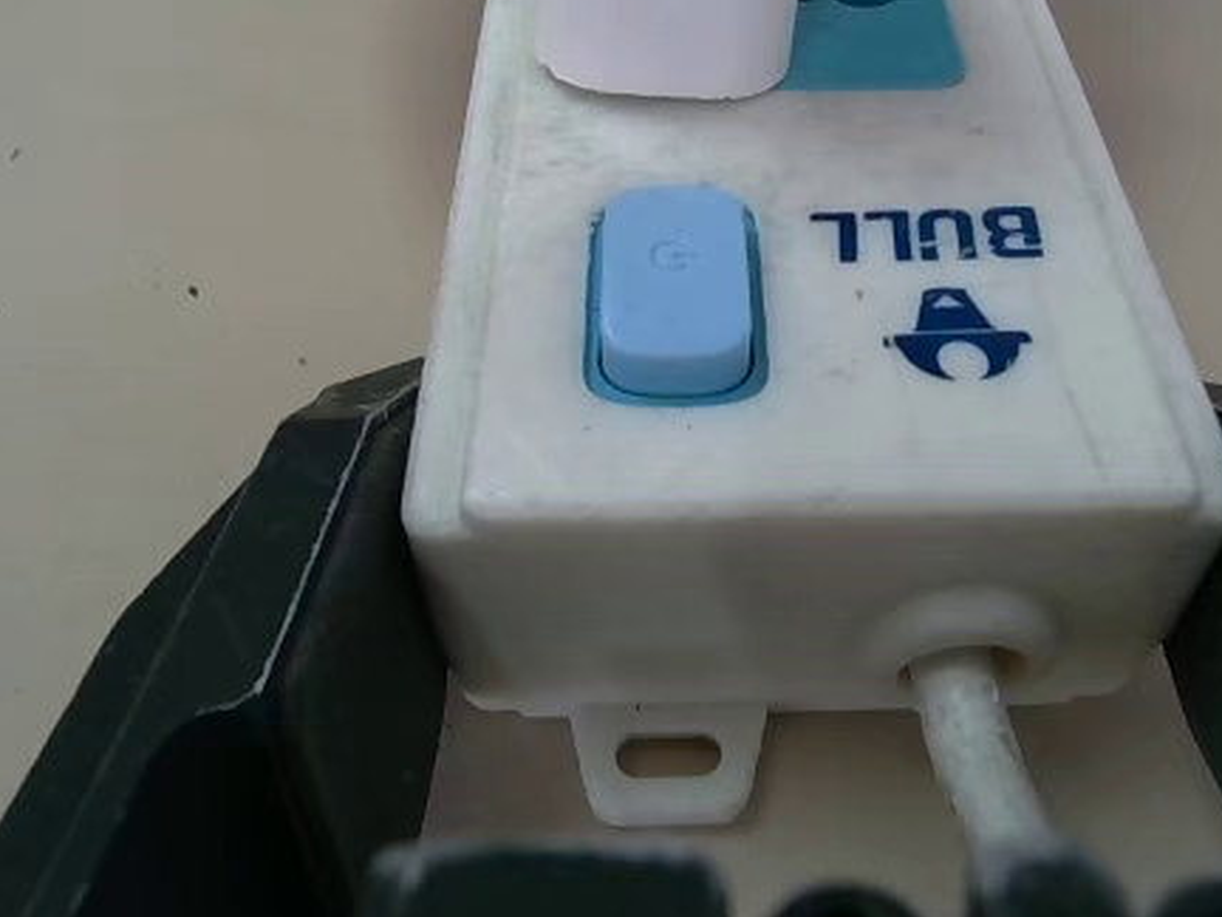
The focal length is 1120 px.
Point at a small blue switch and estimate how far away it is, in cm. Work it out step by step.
Pixel: (674, 292)
Edges: (589, 294), (759, 294)
Apparent size = 759 − 589 = 170 px
Physical size ≈ 1.2 cm
Depth = focal length × physical size ÷ apparent size = 1120 × 1.2 ÷ 170 = 7.9 cm
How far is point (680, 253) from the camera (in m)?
0.080
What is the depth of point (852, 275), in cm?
8.4
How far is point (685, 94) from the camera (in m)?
0.093
